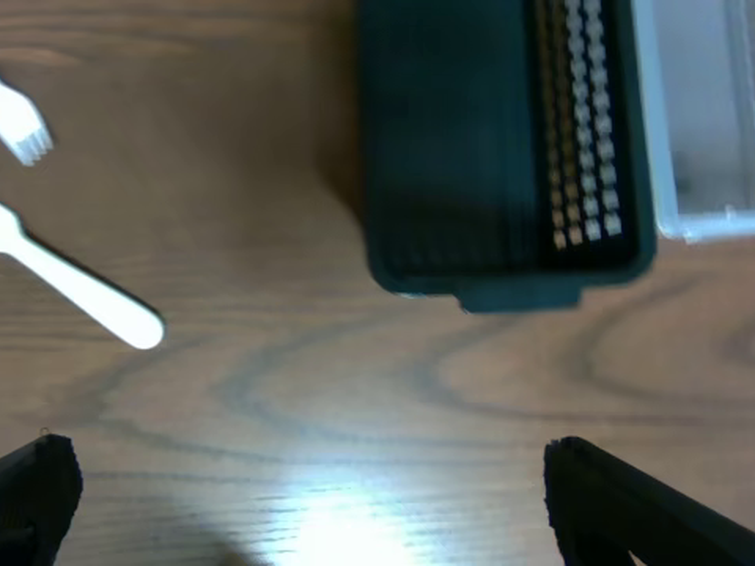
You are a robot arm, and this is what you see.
Looking at the image, the fork at (41, 260) is positioned relative to the black container at (505, 159) in this vertical direction: down.
To align with the gripper, the fork at (41, 260) must be shifted in the image frame to the right.
Since the black container at (505, 159) won't move, the fork at (41, 260) must go to the right in the image to meet it.
